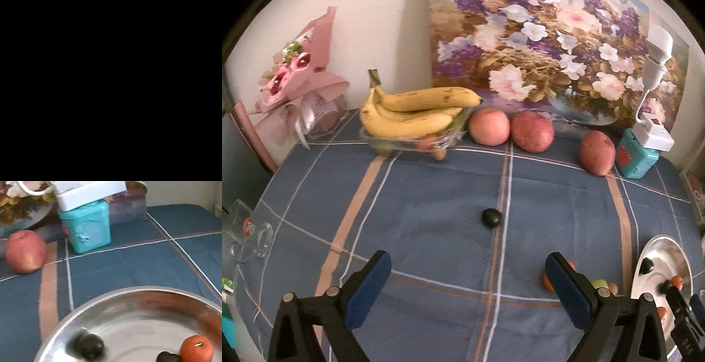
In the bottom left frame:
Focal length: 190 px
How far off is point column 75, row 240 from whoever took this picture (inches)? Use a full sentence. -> Seen from the camera, point column 75, row 240 lies at a depth of 12.7 inches.
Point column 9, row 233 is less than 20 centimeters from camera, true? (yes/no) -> No
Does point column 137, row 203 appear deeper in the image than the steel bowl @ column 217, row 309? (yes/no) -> Yes
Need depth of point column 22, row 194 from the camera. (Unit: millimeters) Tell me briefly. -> Point column 22, row 194 sits 329 millimeters from the camera.
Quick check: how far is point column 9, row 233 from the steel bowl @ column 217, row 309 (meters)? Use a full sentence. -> In the real scene, point column 9, row 233 and the steel bowl @ column 217, row 309 are separated by 0.400 meters, point to point.
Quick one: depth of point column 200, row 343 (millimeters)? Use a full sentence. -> Looking through the camera, point column 200, row 343 is about 156 millimeters away.
